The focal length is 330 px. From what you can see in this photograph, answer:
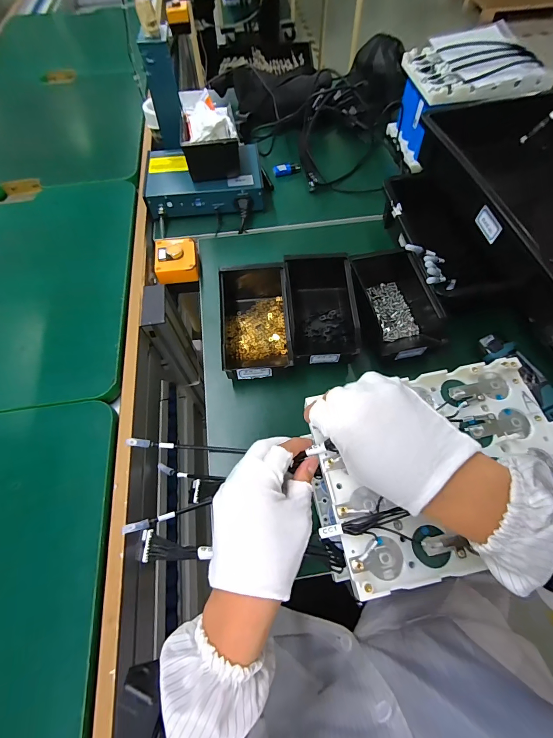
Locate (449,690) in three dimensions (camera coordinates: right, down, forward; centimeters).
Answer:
(15.8, 29.4, 30.5)

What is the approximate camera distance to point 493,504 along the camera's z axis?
21.5 centimetres

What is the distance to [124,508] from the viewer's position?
409 millimetres

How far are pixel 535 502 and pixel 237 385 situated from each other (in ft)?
1.26

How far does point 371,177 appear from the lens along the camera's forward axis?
0.73 m

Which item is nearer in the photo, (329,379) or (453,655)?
(453,655)

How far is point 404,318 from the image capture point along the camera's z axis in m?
0.57

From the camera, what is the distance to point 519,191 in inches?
27.45

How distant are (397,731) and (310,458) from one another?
0.26 m

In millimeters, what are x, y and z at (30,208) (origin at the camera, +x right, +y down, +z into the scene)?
(-493, -321, 668)

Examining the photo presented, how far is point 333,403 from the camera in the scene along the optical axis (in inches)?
10.35

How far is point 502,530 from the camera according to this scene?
0.686 feet

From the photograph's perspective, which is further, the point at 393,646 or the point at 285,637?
the point at 285,637

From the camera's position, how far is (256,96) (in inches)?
32.25

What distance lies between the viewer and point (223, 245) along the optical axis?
65.9cm

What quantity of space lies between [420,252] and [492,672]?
525mm

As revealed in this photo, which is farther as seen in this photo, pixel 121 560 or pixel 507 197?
pixel 507 197

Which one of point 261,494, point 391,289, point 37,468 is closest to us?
point 261,494

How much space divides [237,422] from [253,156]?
54.2cm

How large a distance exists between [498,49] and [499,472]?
34.56 inches

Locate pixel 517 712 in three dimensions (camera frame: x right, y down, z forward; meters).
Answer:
(0.196, 0.280, 0.272)

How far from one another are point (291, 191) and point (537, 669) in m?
0.89

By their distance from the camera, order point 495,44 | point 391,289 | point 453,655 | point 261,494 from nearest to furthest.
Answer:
point 261,494, point 453,655, point 391,289, point 495,44
